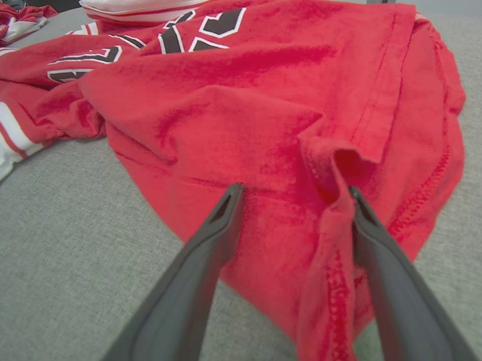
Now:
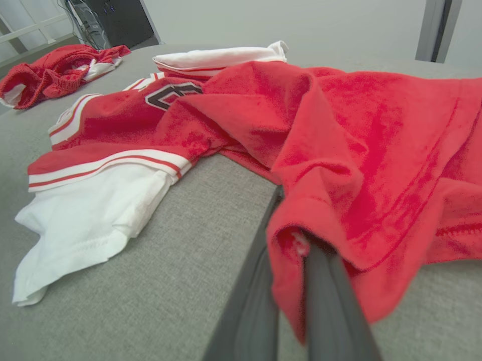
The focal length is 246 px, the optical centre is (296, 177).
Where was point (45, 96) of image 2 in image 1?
out of view
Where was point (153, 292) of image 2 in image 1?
[98, 223]
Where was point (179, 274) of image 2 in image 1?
[126, 203]
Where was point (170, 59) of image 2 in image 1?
[100, 3]
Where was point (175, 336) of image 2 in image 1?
[125, 258]
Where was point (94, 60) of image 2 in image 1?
[13, 18]
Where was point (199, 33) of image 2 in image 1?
out of view
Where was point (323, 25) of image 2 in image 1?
out of view
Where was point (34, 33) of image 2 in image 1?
out of view
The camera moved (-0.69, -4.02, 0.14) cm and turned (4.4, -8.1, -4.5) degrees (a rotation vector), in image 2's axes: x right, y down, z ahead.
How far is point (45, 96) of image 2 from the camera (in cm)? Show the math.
Same point in image 1: out of view, so can't triangulate
Estimated depth ≈ 36.7 cm
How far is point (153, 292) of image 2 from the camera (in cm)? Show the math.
Same point in image 1: (98, 223)
Lens distortion: too large to triangulate
Estimated depth ≈ 14.3 cm
